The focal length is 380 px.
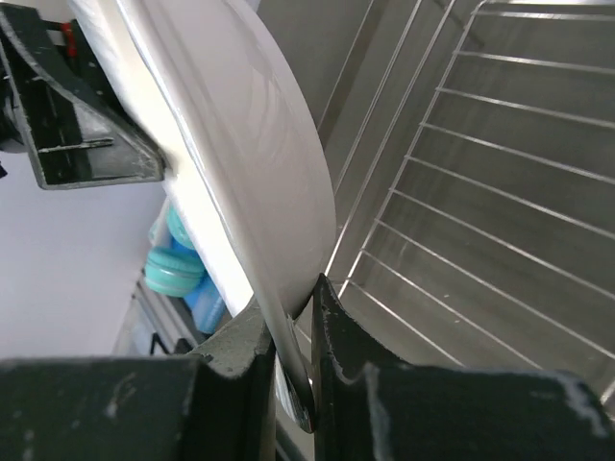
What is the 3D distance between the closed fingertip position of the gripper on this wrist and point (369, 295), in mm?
218

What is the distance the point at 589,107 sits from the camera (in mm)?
251

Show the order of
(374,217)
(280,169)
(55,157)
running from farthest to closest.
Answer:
(374,217)
(55,157)
(280,169)

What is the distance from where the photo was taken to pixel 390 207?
0.352 meters

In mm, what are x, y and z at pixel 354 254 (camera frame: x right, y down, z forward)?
(46, 20, 375)

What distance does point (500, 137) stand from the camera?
290 millimetres

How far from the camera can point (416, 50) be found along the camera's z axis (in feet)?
1.157

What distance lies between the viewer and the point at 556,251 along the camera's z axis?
0.835 feet

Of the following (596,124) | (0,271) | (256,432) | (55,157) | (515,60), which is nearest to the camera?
(256,432)

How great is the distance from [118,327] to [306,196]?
77.0 cm

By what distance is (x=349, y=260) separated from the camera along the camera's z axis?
37.8 centimetres

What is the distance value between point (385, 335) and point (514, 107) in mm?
215

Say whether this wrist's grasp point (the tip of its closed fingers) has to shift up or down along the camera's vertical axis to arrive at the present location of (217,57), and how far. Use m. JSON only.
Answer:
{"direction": "up", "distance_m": 0.064}

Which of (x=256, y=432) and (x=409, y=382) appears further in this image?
(x=256, y=432)

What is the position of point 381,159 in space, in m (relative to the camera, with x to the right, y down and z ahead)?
(0.072, -0.072, 0.365)

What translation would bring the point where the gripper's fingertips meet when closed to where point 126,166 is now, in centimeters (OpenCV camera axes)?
(-9.9, -5.8, 6.3)

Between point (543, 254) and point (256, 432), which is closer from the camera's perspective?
point (256, 432)

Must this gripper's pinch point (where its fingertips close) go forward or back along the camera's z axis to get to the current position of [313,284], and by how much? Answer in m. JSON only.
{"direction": "back", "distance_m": 0.019}

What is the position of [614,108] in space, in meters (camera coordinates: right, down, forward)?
(0.200, -0.082, 0.242)

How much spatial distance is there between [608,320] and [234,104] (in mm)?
262

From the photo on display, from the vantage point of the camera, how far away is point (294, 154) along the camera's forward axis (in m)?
0.113

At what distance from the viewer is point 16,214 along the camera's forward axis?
1.839 ft

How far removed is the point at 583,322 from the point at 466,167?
13.8 centimetres

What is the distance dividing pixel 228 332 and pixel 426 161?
11.21 inches

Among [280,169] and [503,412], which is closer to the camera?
[503,412]

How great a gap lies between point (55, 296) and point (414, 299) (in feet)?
2.055

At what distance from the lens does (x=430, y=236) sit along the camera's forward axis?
321 mm
